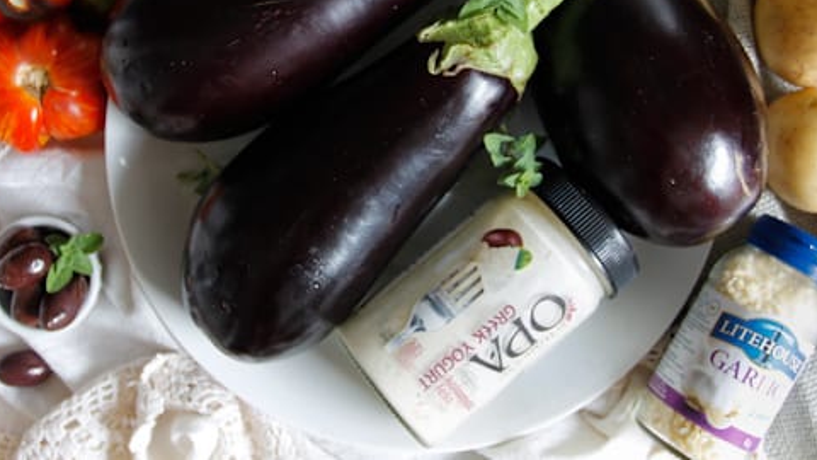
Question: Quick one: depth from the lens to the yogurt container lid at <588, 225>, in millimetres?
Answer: 579

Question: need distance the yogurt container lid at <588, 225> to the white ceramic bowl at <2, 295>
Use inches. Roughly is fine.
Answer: 10

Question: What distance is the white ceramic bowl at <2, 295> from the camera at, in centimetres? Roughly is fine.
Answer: 62

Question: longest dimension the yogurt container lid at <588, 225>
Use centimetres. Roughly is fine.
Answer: 6

